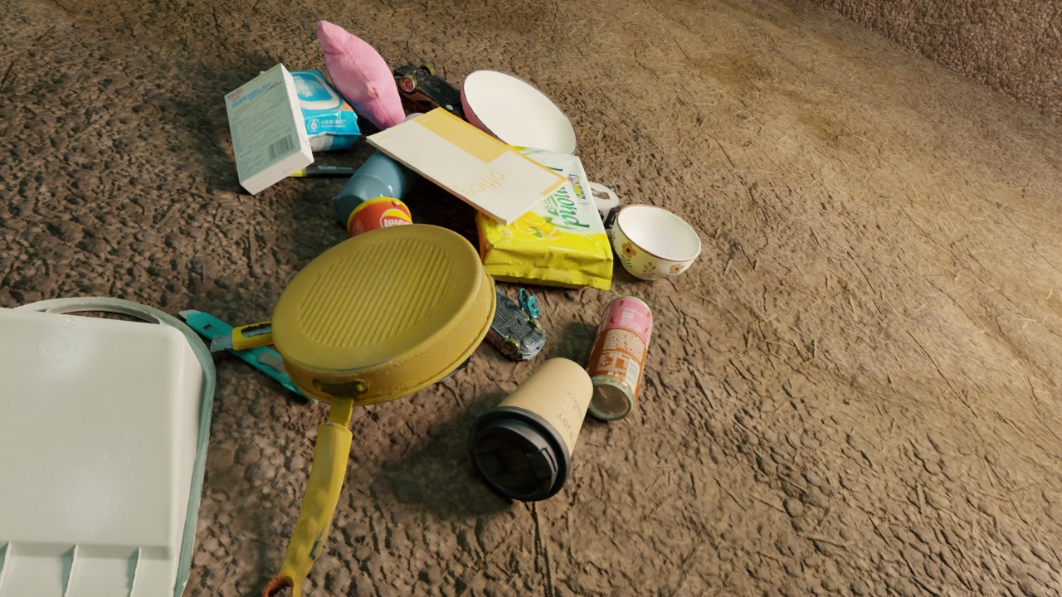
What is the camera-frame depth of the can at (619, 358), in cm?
80.3
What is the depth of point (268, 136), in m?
0.881
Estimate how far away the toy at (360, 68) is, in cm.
100.8
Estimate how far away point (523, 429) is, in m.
0.639
